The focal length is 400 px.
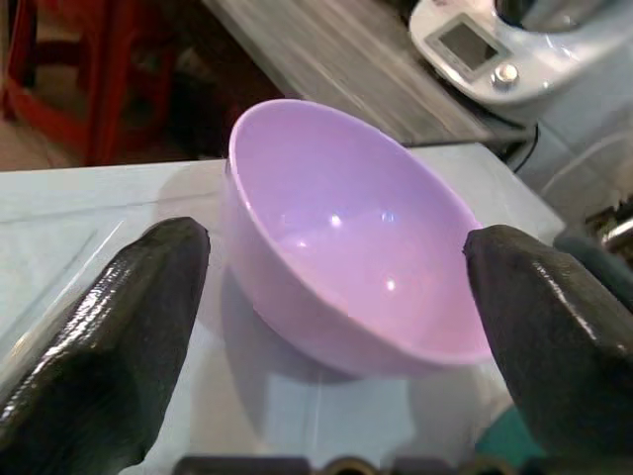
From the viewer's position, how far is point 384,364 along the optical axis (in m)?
0.14

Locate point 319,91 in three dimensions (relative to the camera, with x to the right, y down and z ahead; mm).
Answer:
(4, -143, 402)

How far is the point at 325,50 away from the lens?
0.50m

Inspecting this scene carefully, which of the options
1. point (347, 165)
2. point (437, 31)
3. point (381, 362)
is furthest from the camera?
point (437, 31)

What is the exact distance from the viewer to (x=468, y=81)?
64.6 cm

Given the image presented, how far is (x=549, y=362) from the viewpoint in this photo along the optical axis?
0.07 metres

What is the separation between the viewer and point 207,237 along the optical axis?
96 mm

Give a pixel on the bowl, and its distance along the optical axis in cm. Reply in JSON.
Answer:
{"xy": [346, 247], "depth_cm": 24.3}

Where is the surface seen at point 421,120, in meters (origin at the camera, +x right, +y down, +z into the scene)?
(0.132, -0.141, 0.497)

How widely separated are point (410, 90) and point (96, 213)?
1.598ft

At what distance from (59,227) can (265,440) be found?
12.3cm

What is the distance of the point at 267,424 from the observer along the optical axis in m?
0.16

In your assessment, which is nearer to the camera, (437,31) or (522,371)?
(522,371)

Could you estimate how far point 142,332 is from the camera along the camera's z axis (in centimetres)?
6.4

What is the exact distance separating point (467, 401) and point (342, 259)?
103 mm

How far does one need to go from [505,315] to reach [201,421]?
0.12 metres

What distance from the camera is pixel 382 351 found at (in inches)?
5.14

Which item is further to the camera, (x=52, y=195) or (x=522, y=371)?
(x=52, y=195)
